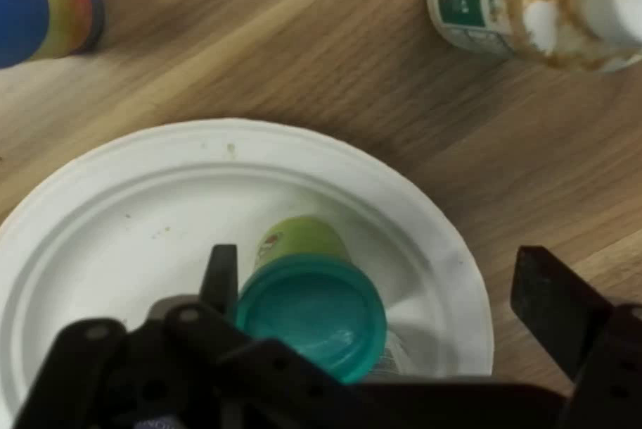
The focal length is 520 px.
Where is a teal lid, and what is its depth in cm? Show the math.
Location: (310, 306)
Opposite edges: (253, 276), (384, 342)
Size in pixels = sqrt((384 - 253)**2 + (342 - 276)**2) = 147 px
Physical size ~ 4.5 cm
Distance = focal length * physical size / size in pixels = 520 * 4.5 / 147 = 15.9 cm
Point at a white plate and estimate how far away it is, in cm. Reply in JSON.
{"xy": [98, 249], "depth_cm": 21.2}
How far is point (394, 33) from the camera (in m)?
0.191
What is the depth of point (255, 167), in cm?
18.6
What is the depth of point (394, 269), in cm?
21.5
